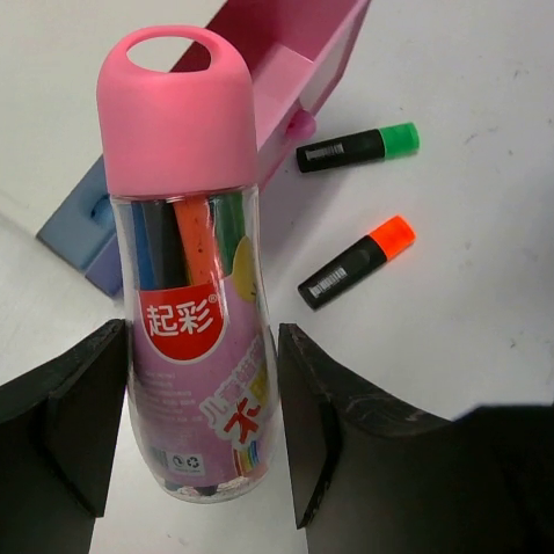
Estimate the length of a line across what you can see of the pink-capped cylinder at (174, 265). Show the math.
Real size ≈ 3.9 cm
Opposite edges: (123, 270), (257, 258)
Size in pixels = √((257 - 123)² + (270 - 258)²) = 135 px
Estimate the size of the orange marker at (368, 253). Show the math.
Real size ≈ 10.7 cm
Opposite edges: (303, 299), (409, 226)
Size in pixels = √((409 - 303)² + (299 - 226)²) = 129 px
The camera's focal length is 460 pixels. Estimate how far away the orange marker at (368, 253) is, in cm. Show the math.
Depth = focal length · real size / size in pixels = 460 · 10.7 / 129 = 38.2 cm
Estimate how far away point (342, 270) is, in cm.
36.6
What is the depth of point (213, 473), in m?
0.133
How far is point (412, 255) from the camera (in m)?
0.382
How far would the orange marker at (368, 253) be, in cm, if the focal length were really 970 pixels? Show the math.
Depth = focal length · real size / size in pixels = 970 · 10.7 / 129 = 80.5 cm
